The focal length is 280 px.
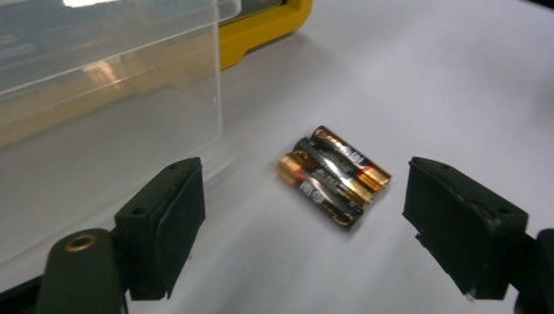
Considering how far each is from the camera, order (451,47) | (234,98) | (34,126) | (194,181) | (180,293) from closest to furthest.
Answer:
(194,181)
(180,293)
(34,126)
(234,98)
(451,47)

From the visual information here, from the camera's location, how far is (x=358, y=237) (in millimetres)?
144

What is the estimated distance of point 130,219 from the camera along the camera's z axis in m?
0.06

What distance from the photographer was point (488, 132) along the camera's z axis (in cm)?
20.2

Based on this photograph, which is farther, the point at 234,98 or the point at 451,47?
the point at 451,47

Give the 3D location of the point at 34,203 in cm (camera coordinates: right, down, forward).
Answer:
(-11.7, 2.2, 13.5)

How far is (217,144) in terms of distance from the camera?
0.17 m

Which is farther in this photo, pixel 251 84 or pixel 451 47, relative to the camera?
pixel 451 47

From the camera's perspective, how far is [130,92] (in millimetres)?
175

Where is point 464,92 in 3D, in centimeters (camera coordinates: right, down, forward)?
(15.2, -5.3, 22.8)

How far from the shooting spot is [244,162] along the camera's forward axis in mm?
163

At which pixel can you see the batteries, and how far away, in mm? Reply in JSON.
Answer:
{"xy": [333, 175], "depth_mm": 150}

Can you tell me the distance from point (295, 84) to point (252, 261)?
13.2cm

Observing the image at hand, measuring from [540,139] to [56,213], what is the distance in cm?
30.6

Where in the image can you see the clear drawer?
(105,90)

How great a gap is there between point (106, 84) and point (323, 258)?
5.91 inches

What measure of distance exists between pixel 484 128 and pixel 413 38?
4.62 inches

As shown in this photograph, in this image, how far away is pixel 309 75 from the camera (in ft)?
0.72

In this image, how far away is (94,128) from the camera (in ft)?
0.54
